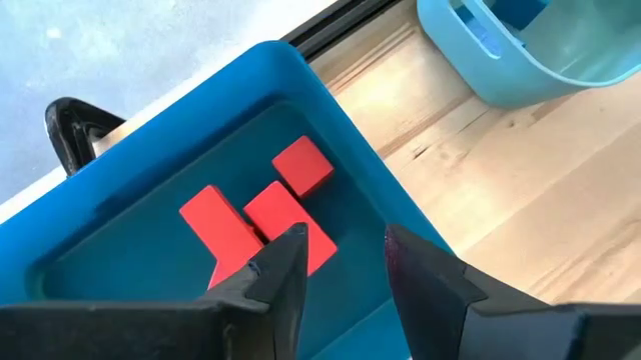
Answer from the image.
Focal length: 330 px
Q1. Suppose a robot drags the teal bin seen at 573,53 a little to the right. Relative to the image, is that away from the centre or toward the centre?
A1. away from the centre

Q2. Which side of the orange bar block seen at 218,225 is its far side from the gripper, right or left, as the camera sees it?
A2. left

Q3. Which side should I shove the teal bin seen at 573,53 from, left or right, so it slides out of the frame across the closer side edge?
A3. left

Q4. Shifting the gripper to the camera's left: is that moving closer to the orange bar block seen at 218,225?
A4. yes

